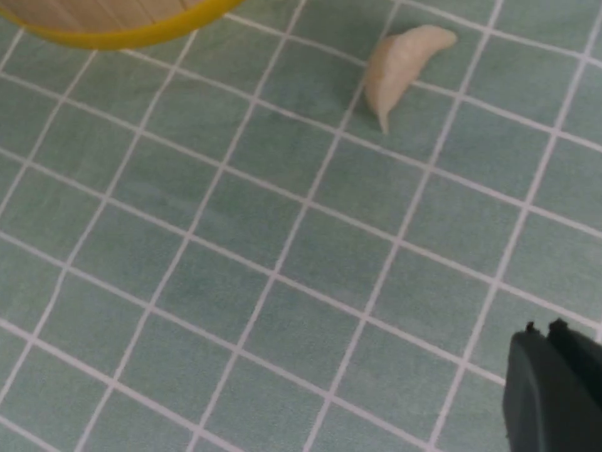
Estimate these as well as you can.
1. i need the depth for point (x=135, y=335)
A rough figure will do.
278mm
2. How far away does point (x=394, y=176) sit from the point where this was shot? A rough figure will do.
277mm
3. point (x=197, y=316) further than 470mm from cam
no
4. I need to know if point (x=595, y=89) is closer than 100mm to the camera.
no
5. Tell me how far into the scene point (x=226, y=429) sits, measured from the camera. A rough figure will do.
260mm
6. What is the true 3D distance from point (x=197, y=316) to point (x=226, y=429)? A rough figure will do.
54mm
